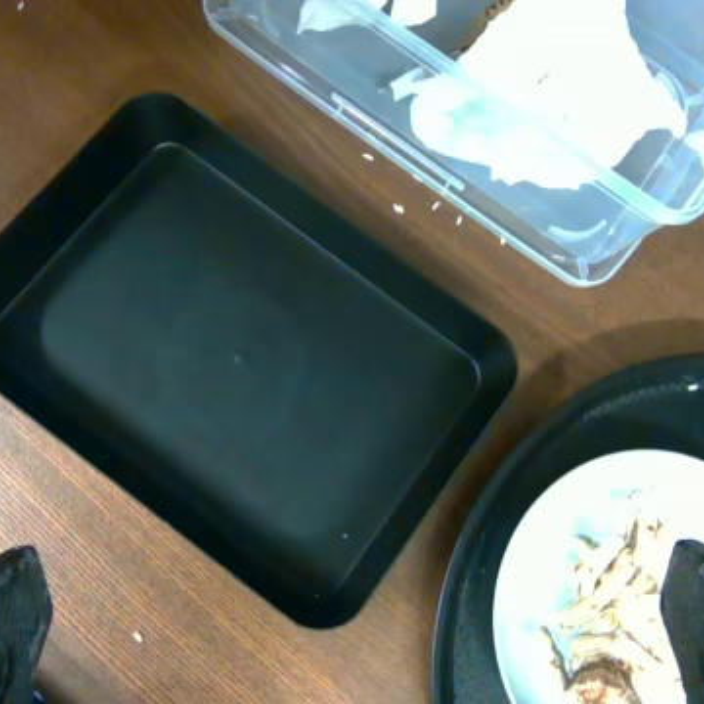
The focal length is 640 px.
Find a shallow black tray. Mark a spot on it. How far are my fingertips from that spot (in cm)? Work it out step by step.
Where the fingertips would meet: at (355, 577), depth ≈ 9.5 cm
Shallow black tray: at (266, 378), depth ≈ 37.4 cm
Ahead = object depth − fingertip depth = 37.4 − 9.5 = 27.9 cm
Right of the fingertips ≈ -5.5 cm
Down from the fingertips ≈ -1.9 cm
Straight-line distance = √(ahead² + right² + down²) = √(27.9² + (-5.5)² + (-1.9)²) = 28.5 cm
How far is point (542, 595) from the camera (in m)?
0.352
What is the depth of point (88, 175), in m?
0.368
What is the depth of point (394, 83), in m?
0.374
